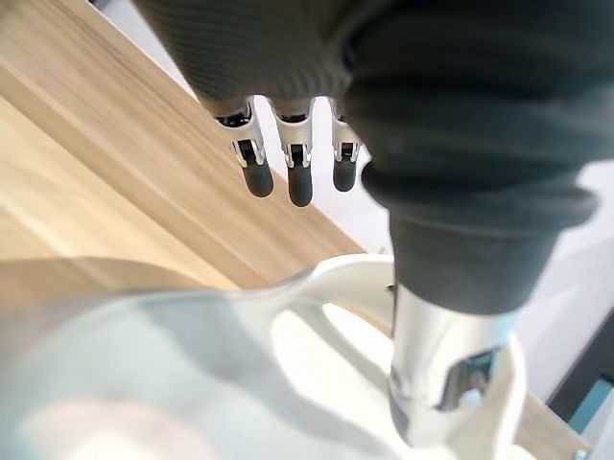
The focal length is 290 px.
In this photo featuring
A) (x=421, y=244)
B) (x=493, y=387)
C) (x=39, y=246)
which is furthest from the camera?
(x=493, y=387)

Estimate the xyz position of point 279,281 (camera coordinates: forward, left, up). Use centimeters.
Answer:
(15.9, 2.0, -2.4)

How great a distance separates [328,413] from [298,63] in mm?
166

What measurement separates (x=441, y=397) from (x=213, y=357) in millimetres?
120

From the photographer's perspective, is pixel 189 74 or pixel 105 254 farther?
pixel 105 254

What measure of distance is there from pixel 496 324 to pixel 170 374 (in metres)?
0.150

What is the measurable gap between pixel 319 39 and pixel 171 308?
139 millimetres

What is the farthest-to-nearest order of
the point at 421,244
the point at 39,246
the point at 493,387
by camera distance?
1. the point at 493,387
2. the point at 39,246
3. the point at 421,244

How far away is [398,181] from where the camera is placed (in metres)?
0.054

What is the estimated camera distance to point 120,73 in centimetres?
14.6

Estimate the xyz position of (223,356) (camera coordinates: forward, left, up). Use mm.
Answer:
(153, 49, -62)

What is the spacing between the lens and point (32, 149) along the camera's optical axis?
0.136 m

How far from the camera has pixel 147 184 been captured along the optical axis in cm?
14.7

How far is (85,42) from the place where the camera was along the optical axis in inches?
5.62

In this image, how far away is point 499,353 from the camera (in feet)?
0.669

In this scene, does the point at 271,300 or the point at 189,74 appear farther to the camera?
the point at 271,300

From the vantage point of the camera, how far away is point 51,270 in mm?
135

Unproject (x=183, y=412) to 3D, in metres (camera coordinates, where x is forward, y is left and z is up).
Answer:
(0.146, 0.066, -0.088)

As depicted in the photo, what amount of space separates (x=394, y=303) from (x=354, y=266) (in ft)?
0.320

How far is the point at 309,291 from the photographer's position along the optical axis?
0.561ft

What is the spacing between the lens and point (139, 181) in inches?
5.76

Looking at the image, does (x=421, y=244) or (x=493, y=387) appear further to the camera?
(x=493, y=387)

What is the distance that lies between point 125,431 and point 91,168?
0.126 meters
